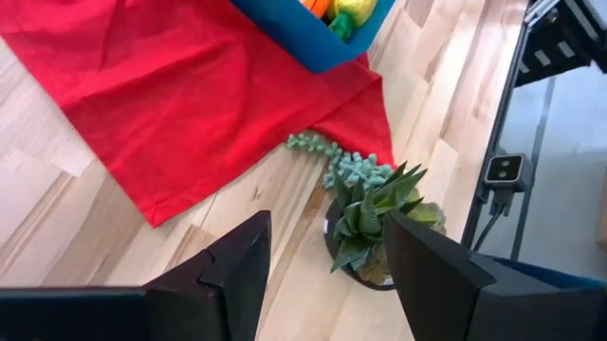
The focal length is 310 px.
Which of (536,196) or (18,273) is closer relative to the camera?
(18,273)

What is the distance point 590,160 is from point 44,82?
11.732ft

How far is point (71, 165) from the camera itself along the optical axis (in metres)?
0.225

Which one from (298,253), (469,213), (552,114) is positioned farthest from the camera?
(552,114)

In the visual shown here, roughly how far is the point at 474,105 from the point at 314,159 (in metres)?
0.294

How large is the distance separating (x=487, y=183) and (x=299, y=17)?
0.343 meters

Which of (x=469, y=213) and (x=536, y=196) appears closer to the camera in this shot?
(x=469, y=213)

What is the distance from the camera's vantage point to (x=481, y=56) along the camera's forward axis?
479 mm

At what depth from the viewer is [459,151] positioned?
0.431 metres

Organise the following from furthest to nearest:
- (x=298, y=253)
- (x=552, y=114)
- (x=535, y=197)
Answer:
1. (x=552, y=114)
2. (x=535, y=197)
3. (x=298, y=253)

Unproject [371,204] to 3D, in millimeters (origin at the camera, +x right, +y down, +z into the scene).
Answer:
(45, 21, 209)

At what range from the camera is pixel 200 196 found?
0.261m

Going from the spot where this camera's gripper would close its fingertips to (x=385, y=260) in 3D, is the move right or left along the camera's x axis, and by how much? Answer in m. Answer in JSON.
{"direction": "right", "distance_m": 0.047}

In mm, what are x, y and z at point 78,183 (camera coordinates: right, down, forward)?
(-168, 7, 225)

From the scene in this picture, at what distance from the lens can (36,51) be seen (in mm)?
221

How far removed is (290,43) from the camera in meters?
0.297

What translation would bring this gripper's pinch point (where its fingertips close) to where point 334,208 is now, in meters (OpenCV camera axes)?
(0.018, 0.016, 0.194)

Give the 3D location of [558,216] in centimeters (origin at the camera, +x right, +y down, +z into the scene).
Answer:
(190.9, 32.6, 229.5)

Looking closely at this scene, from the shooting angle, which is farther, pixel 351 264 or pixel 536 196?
pixel 536 196

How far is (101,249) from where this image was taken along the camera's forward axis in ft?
0.748

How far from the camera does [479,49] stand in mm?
480

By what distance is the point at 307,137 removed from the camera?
0.313 m

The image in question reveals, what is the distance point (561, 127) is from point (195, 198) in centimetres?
311.7

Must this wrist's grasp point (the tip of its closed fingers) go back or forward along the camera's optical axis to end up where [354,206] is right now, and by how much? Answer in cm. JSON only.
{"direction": "forward", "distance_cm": 11.9}

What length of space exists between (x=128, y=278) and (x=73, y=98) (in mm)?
142

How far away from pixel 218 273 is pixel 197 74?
0.807ft

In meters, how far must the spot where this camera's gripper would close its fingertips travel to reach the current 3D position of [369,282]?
0.169
